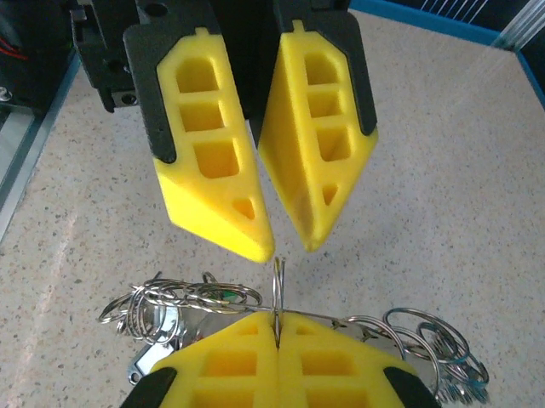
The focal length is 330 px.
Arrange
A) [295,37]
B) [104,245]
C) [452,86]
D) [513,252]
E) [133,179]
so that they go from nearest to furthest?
[295,37]
[104,245]
[133,179]
[513,252]
[452,86]

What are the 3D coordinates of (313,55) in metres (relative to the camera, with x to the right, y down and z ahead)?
(0.012, -0.046, 0.100)

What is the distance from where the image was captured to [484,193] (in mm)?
431

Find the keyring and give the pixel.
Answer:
[278,280]

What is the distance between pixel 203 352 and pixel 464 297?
35.8cm

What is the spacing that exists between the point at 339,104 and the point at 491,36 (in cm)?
78.9

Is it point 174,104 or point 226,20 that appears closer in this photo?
point 174,104

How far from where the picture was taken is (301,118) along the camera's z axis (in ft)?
0.32

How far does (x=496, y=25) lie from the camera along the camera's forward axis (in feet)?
2.22

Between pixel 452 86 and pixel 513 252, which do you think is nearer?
pixel 513 252

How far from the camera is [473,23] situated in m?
0.67

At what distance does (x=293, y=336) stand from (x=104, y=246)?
0.26m

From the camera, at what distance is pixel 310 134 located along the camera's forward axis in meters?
0.10

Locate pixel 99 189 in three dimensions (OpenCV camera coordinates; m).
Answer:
(-0.162, -0.016, 0.307)

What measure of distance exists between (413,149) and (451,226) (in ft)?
0.37

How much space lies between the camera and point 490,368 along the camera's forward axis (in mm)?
317

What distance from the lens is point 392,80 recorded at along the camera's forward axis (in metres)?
0.50

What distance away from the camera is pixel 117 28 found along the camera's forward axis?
0.334 feet
